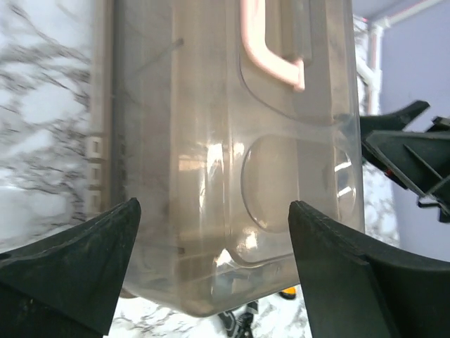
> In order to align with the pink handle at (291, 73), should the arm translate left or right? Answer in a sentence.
With the gripper as reference, the pink handle at (291, 73) sits to the right.
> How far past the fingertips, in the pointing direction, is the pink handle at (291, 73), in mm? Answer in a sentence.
The forward offset of the pink handle at (291, 73) from the gripper's fingertips along the tool axis is 95 mm.
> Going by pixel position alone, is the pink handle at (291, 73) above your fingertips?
Yes.
